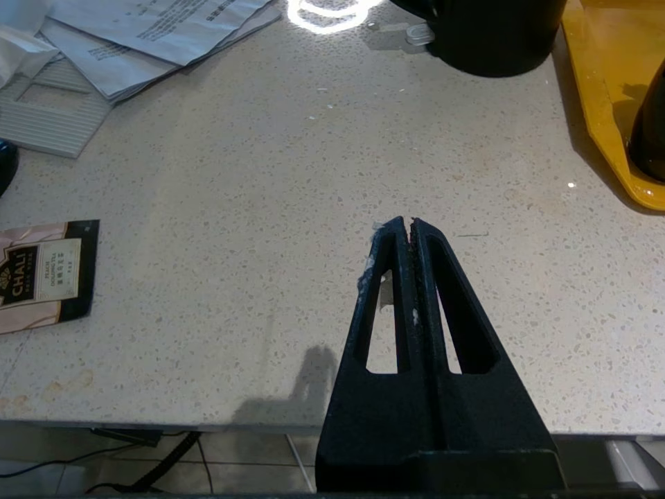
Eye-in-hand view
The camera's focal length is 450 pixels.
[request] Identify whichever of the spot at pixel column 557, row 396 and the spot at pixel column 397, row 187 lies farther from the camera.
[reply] the spot at pixel column 397, row 187
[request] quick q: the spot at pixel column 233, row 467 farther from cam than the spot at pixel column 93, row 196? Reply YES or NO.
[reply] YES
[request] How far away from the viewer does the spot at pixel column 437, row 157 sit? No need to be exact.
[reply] ~40 cm
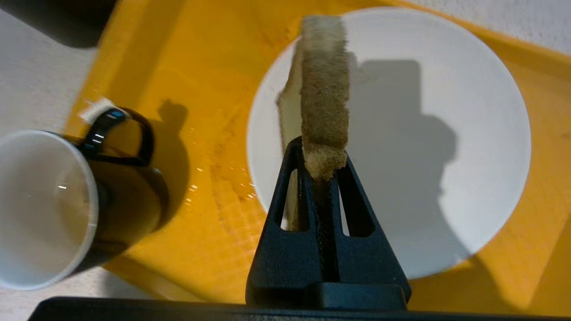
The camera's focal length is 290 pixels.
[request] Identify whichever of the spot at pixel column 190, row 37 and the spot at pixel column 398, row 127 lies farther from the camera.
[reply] the spot at pixel column 190, row 37
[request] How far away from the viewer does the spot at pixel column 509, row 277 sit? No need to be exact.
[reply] ~21 cm
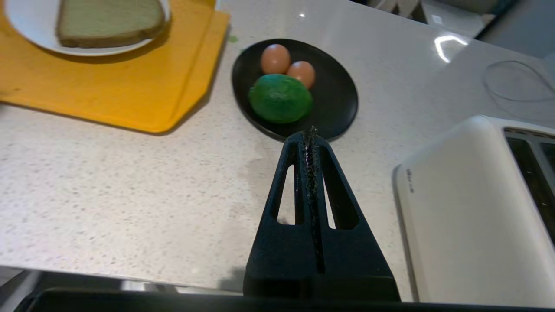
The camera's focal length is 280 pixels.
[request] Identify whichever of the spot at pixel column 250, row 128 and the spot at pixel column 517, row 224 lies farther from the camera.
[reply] the spot at pixel column 250, row 128
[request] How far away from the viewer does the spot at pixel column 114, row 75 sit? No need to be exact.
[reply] ~38 cm
